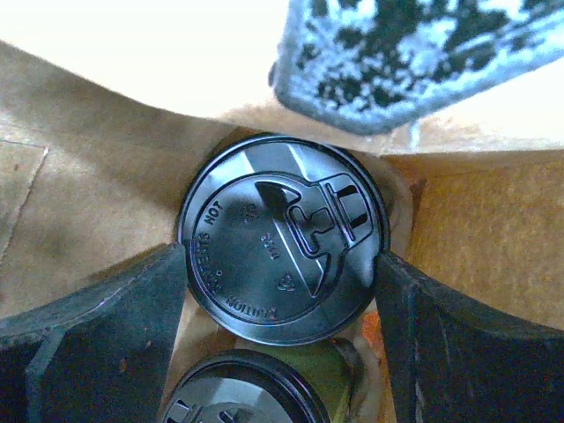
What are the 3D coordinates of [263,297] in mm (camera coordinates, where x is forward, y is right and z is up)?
(143, -7, -32)

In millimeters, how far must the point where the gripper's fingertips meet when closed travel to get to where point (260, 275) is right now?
13

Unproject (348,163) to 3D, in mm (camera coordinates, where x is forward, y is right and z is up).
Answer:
(133, 24, 17)

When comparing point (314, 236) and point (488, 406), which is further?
point (314, 236)

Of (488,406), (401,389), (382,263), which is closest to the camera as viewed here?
(488,406)

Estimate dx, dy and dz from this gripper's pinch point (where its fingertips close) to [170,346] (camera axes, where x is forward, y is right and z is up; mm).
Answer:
(-27, -35, -26)

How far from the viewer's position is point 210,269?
142 millimetres

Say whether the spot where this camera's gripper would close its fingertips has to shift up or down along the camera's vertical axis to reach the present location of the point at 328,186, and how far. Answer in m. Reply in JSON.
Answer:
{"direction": "up", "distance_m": 0.026}

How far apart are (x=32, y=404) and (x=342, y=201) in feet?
0.33

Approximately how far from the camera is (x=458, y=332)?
0.215 feet

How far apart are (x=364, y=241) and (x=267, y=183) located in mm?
41

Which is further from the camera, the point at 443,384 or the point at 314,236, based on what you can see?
the point at 314,236

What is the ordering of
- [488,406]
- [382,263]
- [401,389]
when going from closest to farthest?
1. [488,406]
2. [401,389]
3. [382,263]

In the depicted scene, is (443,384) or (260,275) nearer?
(443,384)

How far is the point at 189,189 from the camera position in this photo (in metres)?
0.14

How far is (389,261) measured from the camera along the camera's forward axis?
0.12 metres

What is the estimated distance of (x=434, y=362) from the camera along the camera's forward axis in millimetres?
78

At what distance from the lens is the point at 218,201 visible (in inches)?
5.51

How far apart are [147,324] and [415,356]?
0.230 ft

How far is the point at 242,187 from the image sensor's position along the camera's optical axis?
13.8 cm

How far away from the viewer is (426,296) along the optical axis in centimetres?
9.1

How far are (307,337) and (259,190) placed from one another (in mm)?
59

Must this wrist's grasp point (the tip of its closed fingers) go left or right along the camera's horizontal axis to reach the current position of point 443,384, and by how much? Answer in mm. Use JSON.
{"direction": "right", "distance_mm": 32}

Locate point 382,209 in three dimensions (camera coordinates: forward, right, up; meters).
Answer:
(0.135, 0.036, 0.001)

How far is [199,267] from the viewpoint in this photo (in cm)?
14.2

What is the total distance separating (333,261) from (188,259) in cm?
5.4

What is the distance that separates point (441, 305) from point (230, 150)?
87mm
